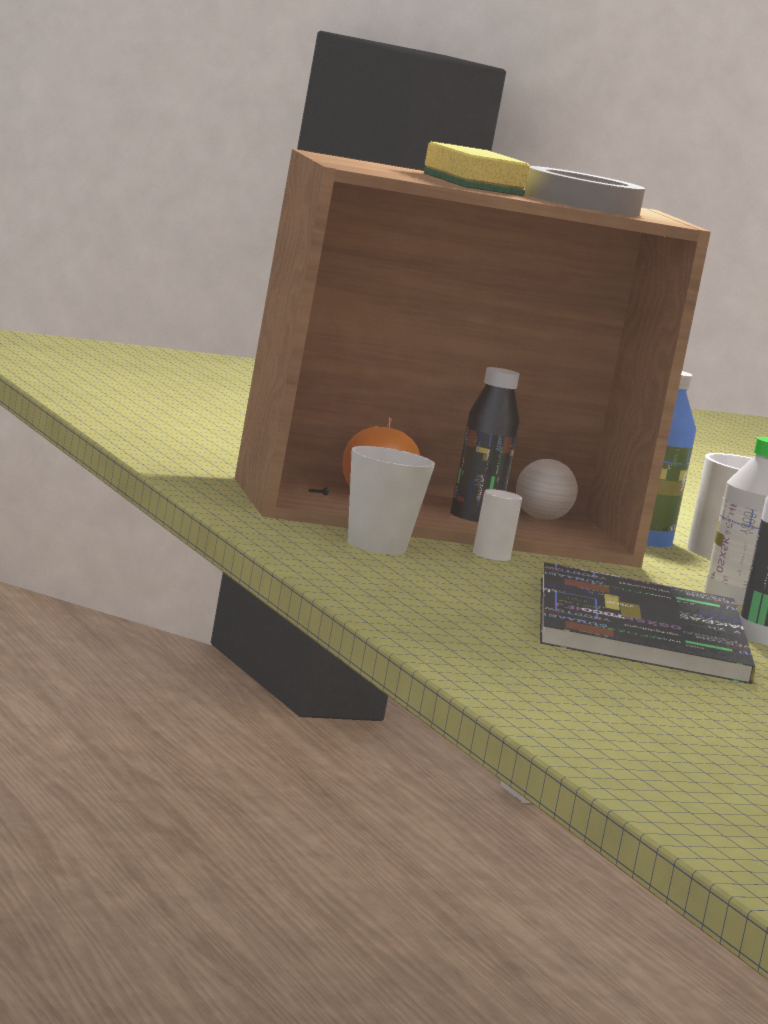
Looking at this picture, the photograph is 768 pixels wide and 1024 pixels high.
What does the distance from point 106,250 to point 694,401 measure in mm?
1269

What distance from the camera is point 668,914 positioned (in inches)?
169.17

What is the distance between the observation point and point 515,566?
2.33 meters

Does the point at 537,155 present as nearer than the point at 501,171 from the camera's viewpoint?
No

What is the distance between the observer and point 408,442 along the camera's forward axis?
243.0cm

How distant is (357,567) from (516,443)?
0.37 meters

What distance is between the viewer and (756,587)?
86.68 inches

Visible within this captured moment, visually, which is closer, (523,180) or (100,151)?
(523,180)

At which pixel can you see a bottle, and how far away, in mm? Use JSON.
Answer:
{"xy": [487, 443], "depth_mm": 2421}

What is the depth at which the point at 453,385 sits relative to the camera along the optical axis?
250.4cm

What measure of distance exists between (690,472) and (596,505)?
19.17 inches

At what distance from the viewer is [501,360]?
98.76 inches

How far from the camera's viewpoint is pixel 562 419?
253.4 centimetres

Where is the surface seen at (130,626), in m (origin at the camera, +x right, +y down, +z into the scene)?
(-0.511, 0.231, 5.456)

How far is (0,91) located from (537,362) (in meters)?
3.21

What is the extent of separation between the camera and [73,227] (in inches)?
215.17

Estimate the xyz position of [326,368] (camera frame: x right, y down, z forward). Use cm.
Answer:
(-5.3, -13.1, 247.5)
